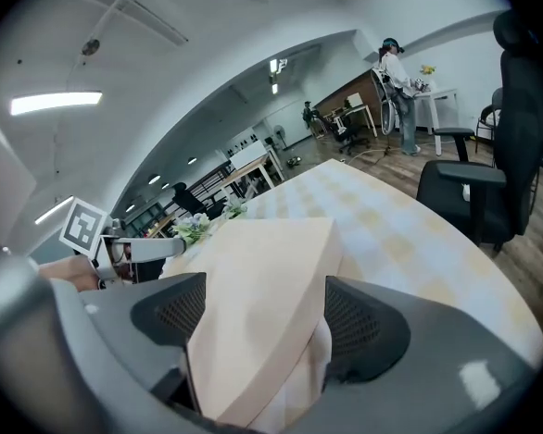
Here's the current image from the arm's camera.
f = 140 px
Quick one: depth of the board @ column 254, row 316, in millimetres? 107 mm.
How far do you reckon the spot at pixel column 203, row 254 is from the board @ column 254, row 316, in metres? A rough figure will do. It comes to 0.18 m.
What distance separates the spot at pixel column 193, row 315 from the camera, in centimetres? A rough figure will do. 7 cm or so.
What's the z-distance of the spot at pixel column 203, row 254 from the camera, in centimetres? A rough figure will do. Its depth is about 24 cm.
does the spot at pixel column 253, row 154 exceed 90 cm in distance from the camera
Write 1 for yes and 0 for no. 1
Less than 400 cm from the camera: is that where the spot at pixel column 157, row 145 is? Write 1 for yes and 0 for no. 1
